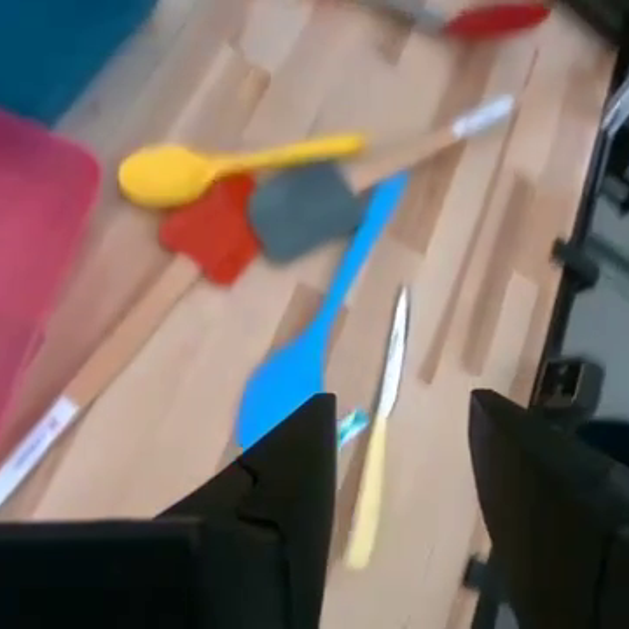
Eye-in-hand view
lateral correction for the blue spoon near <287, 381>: Left.
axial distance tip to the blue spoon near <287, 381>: 27 cm.
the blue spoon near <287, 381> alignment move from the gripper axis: Left: 6 cm and down: 13 cm.
